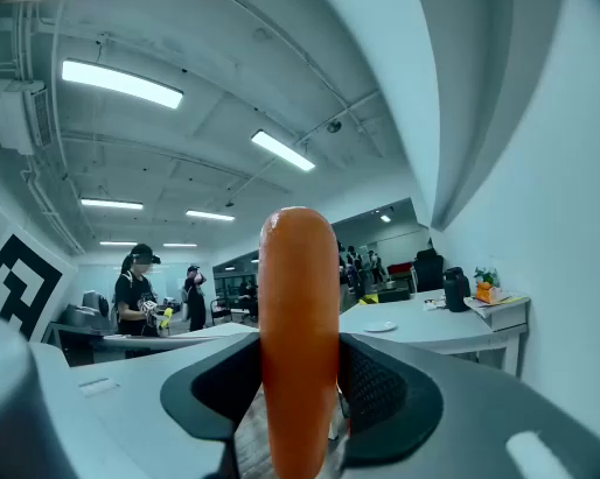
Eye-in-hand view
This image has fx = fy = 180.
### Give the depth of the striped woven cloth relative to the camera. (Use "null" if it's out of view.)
null

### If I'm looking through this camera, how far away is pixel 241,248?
19 ft

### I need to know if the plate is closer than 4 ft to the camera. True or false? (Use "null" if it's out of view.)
True

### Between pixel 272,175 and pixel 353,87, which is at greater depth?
Pixel 272,175

